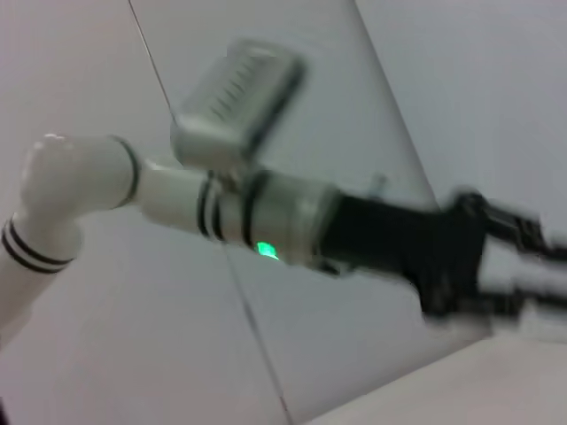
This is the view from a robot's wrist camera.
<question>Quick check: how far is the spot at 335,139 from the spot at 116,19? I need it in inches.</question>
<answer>about 17.3 in</answer>
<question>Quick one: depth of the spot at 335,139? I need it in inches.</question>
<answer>about 39.0 in</answer>
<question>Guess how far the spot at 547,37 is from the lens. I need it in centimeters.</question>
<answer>about 64.4 cm</answer>
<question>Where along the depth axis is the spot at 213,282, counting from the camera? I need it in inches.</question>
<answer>about 36.4 in</answer>
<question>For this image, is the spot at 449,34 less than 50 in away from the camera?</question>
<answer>yes</answer>
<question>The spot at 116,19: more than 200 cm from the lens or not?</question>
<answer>no</answer>
